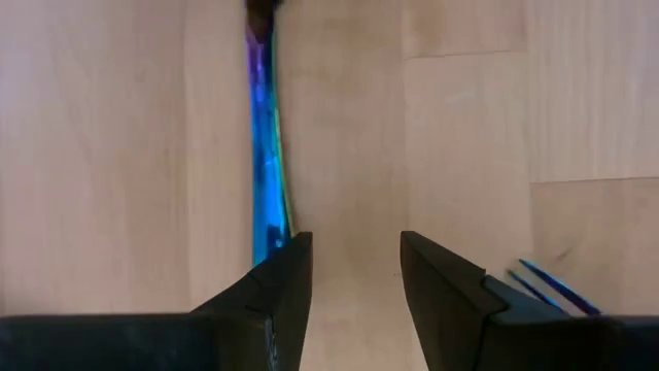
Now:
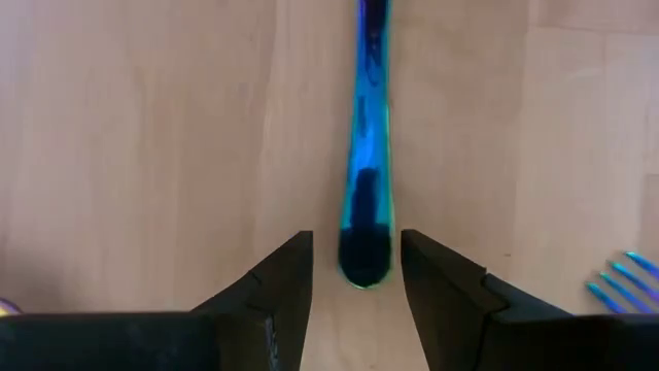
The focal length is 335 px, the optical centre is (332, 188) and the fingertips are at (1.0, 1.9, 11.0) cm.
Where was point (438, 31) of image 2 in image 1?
[322, 76]
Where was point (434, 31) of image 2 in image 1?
[319, 77]
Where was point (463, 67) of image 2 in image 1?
[349, 105]
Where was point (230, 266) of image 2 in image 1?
[175, 300]
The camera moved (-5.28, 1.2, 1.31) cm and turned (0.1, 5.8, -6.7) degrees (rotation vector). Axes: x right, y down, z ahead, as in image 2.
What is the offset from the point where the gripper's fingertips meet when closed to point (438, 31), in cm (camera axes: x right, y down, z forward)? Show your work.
Match in image 1: (322, 76)
Lens distortion: small
Without the rotation = (322, 76) rotated by (-0.1, -5.8, 6.7) degrees = (301, 74)
Shift in x = 301 - 438 = -137 px
Pixels from centre = 301 - 332 = -31 px
Depth = (focal length * move right - pixels from centre * move ahead) / shift = (335 * (-5.28) - (-31) * 1.31) / (-137) = (-1768.8 - (-40.61)) / (-137) = -1728.19 / (-137) = 12.6 cm
Right of the camera = (x - centre x) * depth / focal length = (438 - 332) * 12.6 / 335 = 4.0 cm
Down from the camera = (y - centre y) * depth / focal length = (31 - 188) * 12.6 / 335 = -5.9 cm
Offset = (right, down, depth) - fingertips = (4.0, -5.9, 12.6) - (1.0, 1.9, 11.0) = (3.0, -7.8, 1.6) cm
Between the fingers? no
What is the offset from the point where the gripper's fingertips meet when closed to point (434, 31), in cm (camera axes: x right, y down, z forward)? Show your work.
Match in image 1: (319, 77)
Lens distortion: small
Without the rotation = (319, 77) rotated by (-0.1, -5.8, 6.7) degrees = (298, 74)
Shift in x = 298 - 434 = -136 px
Pixels from centre = 298 - 332 = -34 px
Depth = (focal length * move right - pixels from centre * move ahead) / shift = (335 * (-5.28) - (-34) * 1.31) / (-136) = (-1768.8 - (-44.54)) / (-136) = -1724.26 / (-136) = 12.7 cm
Right of the camera = (x - centre x) * depth / focal length = (434 - 332) * 12.7 / 335 = 3.9 cm
Down from the camera = (y - centre y) * depth / focal length = (31 - 188) * 12.7 / 335 = -6.0 cm
Offset = (right, down, depth) - fingertips = (3.9, -6.0, 12.7) - (1.0, 1.9, 11.0) = (2.9, -7.9, 1.7) cm
Between the fingers? no
